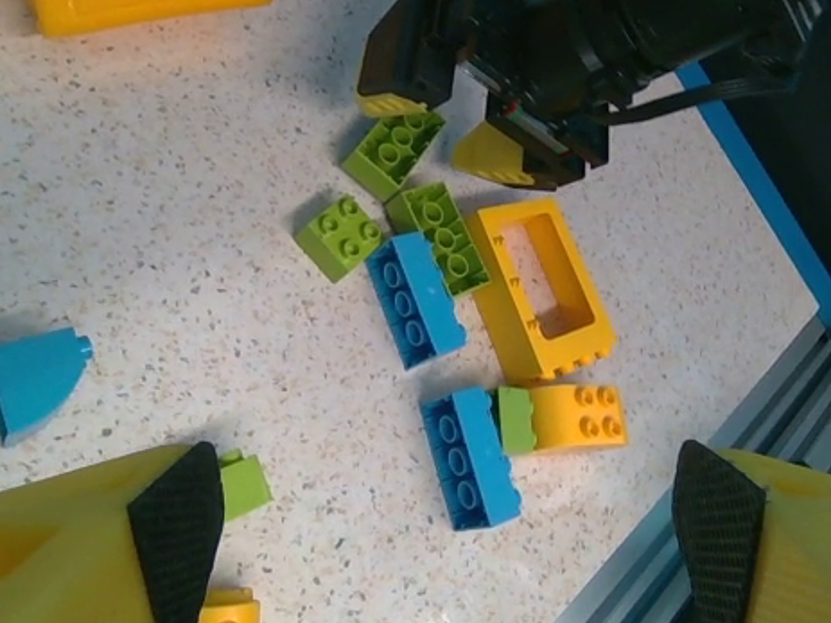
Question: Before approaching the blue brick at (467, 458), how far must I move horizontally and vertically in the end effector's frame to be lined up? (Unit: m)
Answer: right by 0.009, down by 0.176

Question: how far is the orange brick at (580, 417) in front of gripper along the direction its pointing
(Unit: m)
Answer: 0.212

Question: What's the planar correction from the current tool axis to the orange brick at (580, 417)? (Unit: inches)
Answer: right by 2.7, down by 7.1

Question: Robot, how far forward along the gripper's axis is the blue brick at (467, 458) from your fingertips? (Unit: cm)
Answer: 17.8

